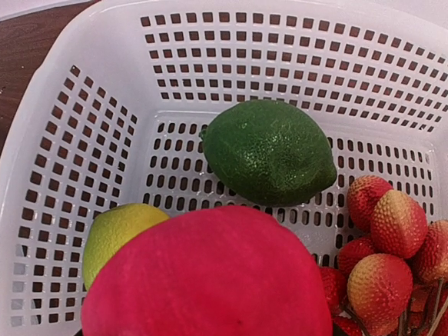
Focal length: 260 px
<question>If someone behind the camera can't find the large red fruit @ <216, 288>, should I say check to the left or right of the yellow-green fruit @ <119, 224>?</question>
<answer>right</answer>
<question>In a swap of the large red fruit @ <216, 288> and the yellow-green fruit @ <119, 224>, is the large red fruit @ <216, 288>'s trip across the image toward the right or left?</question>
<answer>left</answer>
